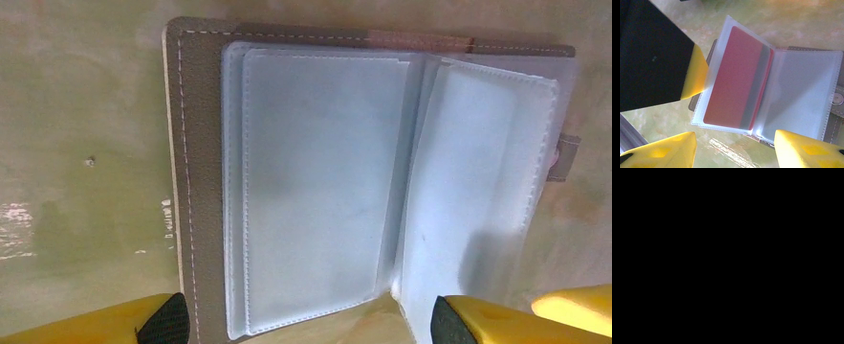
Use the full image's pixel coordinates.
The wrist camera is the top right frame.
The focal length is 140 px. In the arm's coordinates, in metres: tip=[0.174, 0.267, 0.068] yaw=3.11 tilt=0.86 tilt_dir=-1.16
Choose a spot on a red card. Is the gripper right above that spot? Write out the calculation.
Red card: at (732, 84)
Going straight down, the gripper lands at: (757, 134)
Offset right in the picture ≈ -0.004 m
Offset up in the picture ≈ 0.041 m
Picture right, in the arm's axes = (cos(yaw), sin(yaw)) = (cos(3.11), sin(3.11)) = (-1.000, 0.032)
Picture up, in the arm's axes = (-sin(yaw), cos(yaw)) = (-0.032, -1.000)
Move = offset right * picture right + offset up * picture up = -0.004 * (-1.000, 0.032) + 0.041 * (-0.032, -1.000) = (0.003, -0.041) m
New position = tip + move = (0.174, 0.267) + (0.003, -0.041) = (0.177, 0.226) m
Distance to move = sqrt(0.003^2 + (-0.041)^2) = 0.041 m
Lined up (within 0.02 m)? 0.041 >= 0.02, so no
